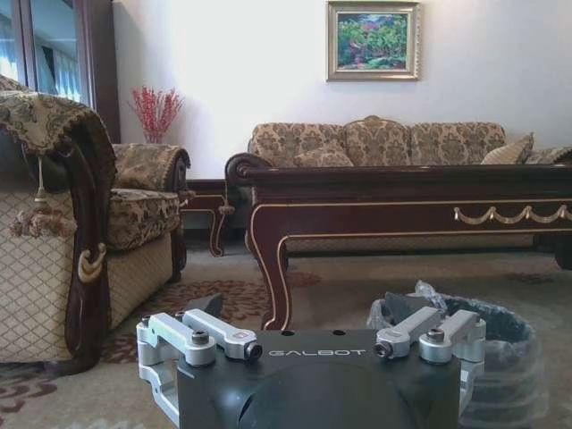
Operator: Let me know the depth of the table at pixel column 403, row 193. Answer in inches. Number only. If something is missing from the image, reply "n/a".
Robot: 40.8
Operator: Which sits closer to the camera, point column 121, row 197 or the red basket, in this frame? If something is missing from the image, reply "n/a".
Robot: n/a
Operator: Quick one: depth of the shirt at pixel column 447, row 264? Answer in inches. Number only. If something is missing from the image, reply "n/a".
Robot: n/a
